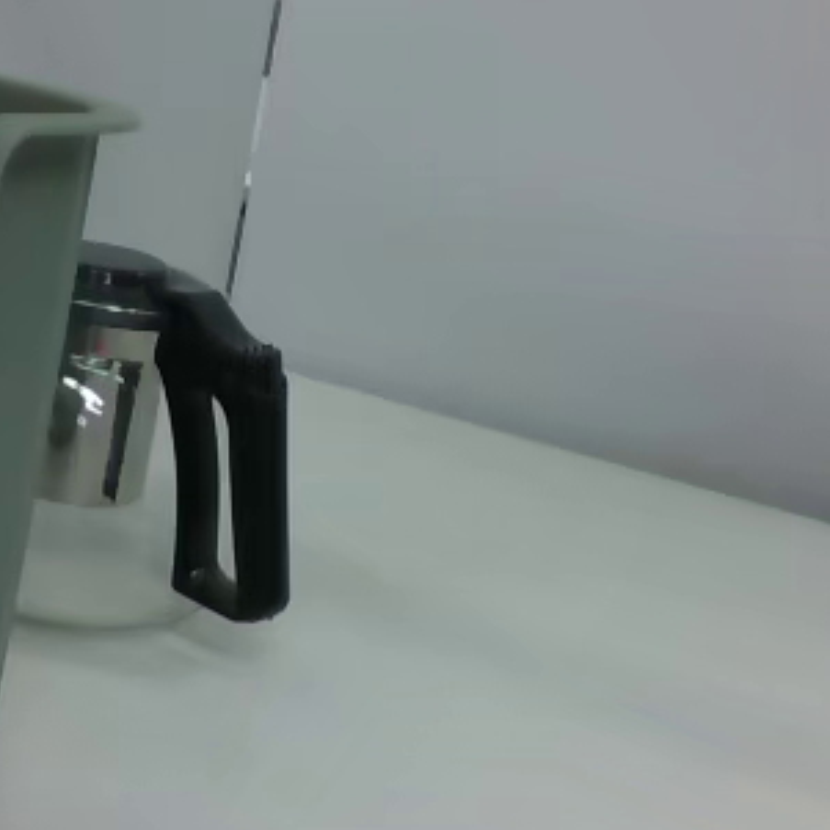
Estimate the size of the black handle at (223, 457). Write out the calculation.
Actual size ≈ 10.6 cm
Edge pixels: (220, 292), (226, 615)
Size in pixels = √((226 - 220)² + (615 - 292)²) = 323 px
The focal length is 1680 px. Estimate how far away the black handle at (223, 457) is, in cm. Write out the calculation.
Depth = focal length × actual size / size in pixels = 1680 × 10.6 / 323 = 55.1 cm
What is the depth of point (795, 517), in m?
0.861
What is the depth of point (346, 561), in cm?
69.1
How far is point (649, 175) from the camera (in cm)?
88.8
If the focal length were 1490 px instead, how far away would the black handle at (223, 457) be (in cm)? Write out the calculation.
Depth = focal length × actual size / size in pixels = 1490 × 10.6 / 323 = 48.9 cm
